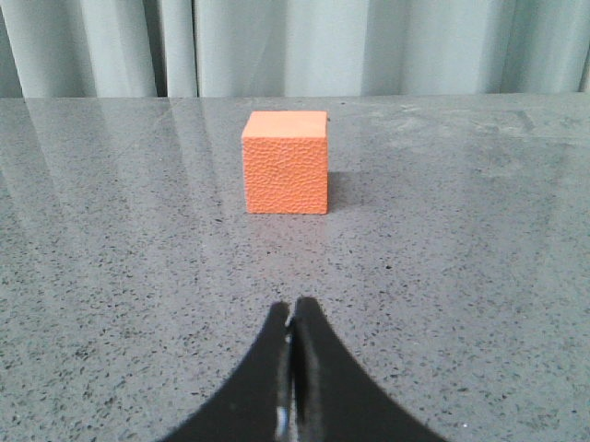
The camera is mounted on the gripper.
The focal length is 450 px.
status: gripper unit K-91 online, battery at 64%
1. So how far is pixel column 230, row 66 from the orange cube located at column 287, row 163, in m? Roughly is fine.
Estimated: 0.37 m.
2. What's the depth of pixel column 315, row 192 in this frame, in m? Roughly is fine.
It's 0.33 m away.
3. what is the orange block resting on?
a grey speckled surface
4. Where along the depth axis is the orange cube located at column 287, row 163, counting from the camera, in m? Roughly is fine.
About 0.32 m.
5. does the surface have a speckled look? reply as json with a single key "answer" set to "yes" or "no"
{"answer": "yes"}
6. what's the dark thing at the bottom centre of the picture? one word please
gripper
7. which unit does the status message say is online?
unit K-91
